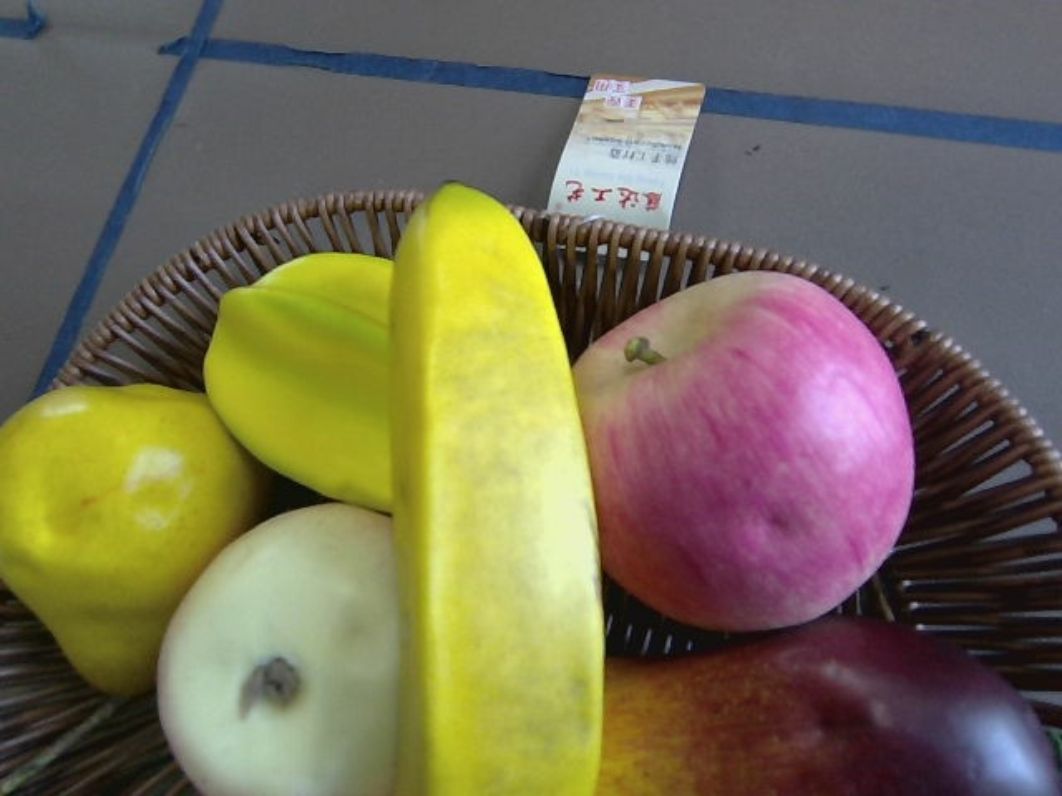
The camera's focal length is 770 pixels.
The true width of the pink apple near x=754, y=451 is 6.6 cm.
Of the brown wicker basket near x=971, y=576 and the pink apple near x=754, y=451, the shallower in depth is the pink apple.
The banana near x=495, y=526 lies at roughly 14.7 cm from the camera.
